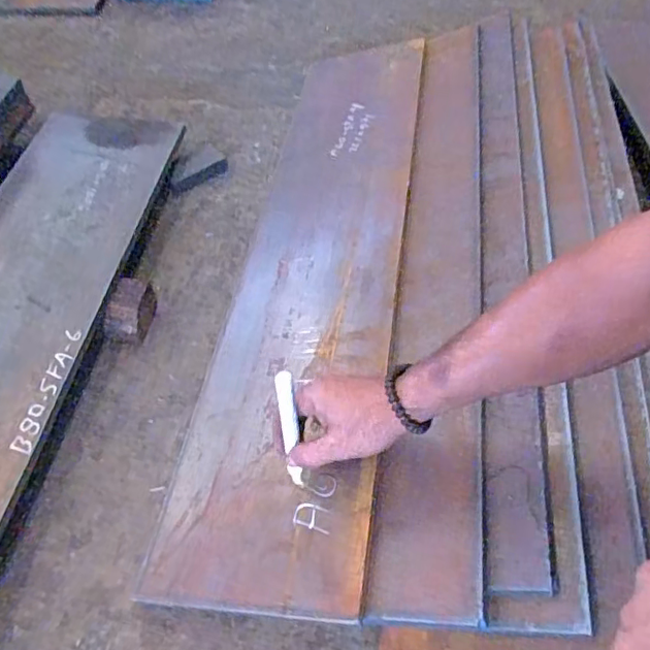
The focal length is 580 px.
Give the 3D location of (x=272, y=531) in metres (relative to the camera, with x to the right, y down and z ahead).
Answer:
(-0.049, 0.193, 0.543)

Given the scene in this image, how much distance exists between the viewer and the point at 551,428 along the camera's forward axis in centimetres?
53.5

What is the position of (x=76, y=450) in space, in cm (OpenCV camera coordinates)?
(-27.4, 13.9, 64.4)

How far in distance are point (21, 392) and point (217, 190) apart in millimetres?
441

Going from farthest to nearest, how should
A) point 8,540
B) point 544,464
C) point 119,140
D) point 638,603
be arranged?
point 119,140, point 8,540, point 544,464, point 638,603

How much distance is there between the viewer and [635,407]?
0.548 metres

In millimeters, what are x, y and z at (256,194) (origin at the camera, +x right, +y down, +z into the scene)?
(-107, -204, 909)

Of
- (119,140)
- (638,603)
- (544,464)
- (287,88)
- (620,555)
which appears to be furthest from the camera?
(287,88)

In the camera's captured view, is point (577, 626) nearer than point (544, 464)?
Yes

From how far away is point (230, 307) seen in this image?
2.490 feet

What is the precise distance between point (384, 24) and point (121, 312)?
933mm

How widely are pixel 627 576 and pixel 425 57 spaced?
0.837m

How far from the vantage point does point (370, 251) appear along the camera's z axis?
2.426 feet

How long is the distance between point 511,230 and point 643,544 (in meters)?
0.368

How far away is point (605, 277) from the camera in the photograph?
382mm

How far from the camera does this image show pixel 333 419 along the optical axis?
0.489 m

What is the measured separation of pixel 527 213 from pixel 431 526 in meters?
0.401

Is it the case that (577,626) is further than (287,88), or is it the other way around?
(287,88)

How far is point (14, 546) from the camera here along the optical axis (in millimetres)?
591

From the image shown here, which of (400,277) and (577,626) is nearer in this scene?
(577,626)

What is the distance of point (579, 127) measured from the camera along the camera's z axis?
0.792 metres

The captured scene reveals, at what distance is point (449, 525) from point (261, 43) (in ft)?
3.410

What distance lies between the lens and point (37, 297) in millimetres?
704
